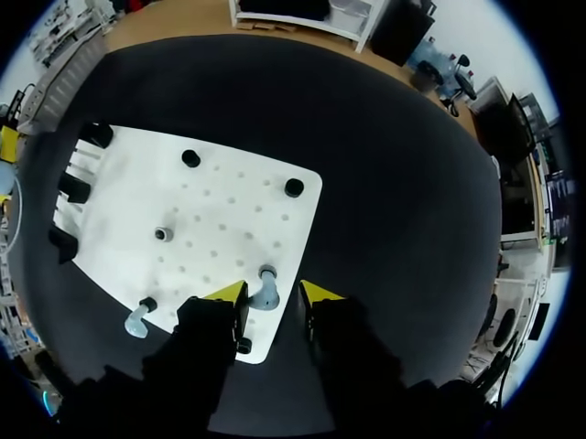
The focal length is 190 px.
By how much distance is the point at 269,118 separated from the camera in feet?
0.503

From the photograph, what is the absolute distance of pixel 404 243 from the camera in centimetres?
14.6

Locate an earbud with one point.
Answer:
(265, 294)

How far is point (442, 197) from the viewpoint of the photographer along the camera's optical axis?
15.7 cm

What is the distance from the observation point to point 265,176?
14.1 cm

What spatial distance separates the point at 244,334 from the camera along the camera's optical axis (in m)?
0.124

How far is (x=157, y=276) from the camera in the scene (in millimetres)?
124

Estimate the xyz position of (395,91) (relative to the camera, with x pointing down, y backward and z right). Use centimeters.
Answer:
(-15.0, -17.3, 14.1)

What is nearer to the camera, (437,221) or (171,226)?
(171,226)

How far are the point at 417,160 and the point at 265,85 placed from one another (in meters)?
0.173

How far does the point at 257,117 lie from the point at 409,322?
24.1cm

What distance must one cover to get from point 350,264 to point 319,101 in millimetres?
148

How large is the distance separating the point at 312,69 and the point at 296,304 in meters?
0.230

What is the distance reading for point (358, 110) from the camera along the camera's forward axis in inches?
6.38

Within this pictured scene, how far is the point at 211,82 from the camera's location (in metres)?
0.157

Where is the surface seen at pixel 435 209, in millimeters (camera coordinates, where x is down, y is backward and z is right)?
(-4, -154, 160)
